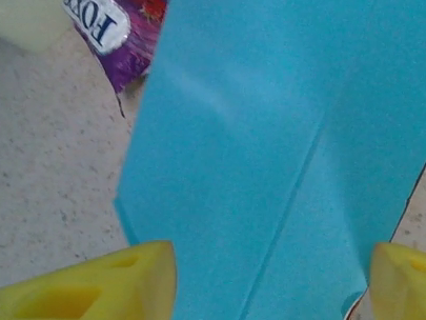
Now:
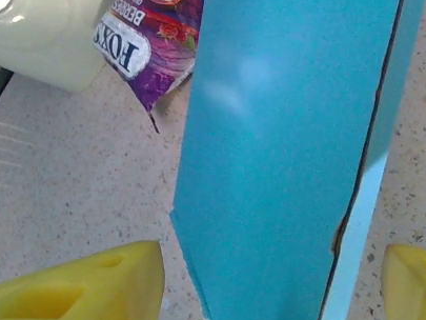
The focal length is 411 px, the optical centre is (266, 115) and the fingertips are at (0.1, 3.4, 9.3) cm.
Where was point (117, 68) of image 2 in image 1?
[87, 39]
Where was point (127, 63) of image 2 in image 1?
[101, 37]
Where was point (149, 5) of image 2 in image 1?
out of view
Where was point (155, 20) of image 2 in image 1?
out of view
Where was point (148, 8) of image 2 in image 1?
out of view
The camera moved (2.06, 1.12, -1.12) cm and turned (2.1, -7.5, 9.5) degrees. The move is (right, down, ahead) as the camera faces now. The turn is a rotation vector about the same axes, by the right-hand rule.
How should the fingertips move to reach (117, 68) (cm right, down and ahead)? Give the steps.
Same point in image 1: (87, 39)
Lens distortion: small
Without the rotation = (87, 39) rotated by (-2.1, 7.5, -9.5) degrees = (140, 82)
Shift in x = 140 - 117 = 23 px
Pixels from centre = 140 - 266 = -126 px
Depth = (focal length * move right - pixels from centre * move ahead) / shift = (411 * 2.06 - (-126) * (-1.12)) / 23 = (846.66 - 141.12) / 23 = 705.54 / 23 = 30.7 cm
Right of the camera = (x - centre x) * depth / focal length = (117 - 266) * 30.7 / 411 = -11.1 cm
Down from the camera = (y - centre y) * depth / focal length = (68 - 115) * 30.7 / 411 = -3.5 cm
From the fingertips = (right, down, depth) - fingertips = (-11.1, -3.5, 30.7) - (0.1, 3.4, 9.3) = (-11.2, -6.9, 21.4) cm
Between the fingers? no
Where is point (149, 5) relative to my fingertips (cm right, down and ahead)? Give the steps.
Same point in image 1: out of view, so can't triangulate
Depth ≈ 30.1 cm
Right of the camera = (x - centre x) * depth / focal length = (149 - 266) * 30.1 / 411 = -8.6 cm
Down from the camera = (y - centre y) * depth / focal length = (5 - 115) * 30.1 / 411 = -8.1 cm
From the fingertips = (right, down, depth) - fingertips = (-8.6, -8.1, 30.1) - (0.1, 3.4, 9.3) = (-8.7, -11.5, 20.8) cm
Between the fingers? no
